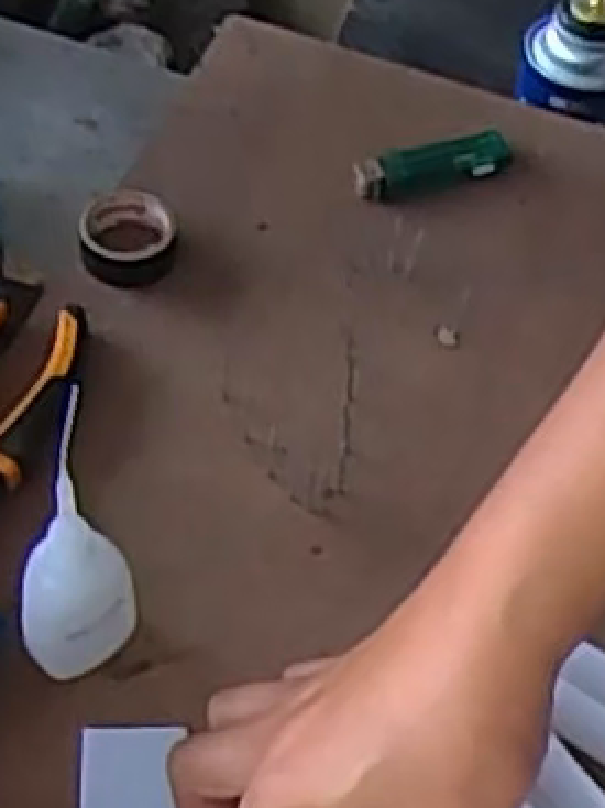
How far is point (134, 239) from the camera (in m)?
0.64
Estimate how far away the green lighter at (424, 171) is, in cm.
68.8
